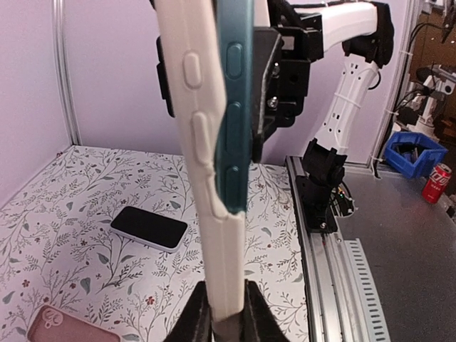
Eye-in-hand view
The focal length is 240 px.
* **TCP aim correction toward the teal phone at 236,107:** 0.1 in to the right / 3.0 in up.
* **the metal rail at 335,256 offset from the fingertips along pointing direction:** 9.1 in.
* **the white phone case at 203,142 alignment move from the gripper axis:** 0.2 in to the left / 2.8 in up.
* **gripper lateral delta to the metal rail at 335,256:** 8.1 in to the right.
* **sensor-to-white phone case at 203,142 distance:** 1.9 in.
